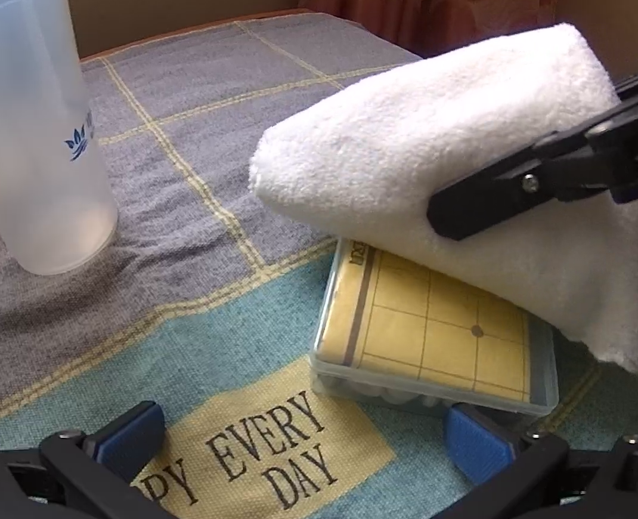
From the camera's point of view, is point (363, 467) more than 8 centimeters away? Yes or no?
yes
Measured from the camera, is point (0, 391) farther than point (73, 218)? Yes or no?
no
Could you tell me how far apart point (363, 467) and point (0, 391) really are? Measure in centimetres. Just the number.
15.1
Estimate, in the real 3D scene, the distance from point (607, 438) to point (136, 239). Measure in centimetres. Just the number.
23.9
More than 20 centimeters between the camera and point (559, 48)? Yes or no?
no
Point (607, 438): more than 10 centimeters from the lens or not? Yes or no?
yes
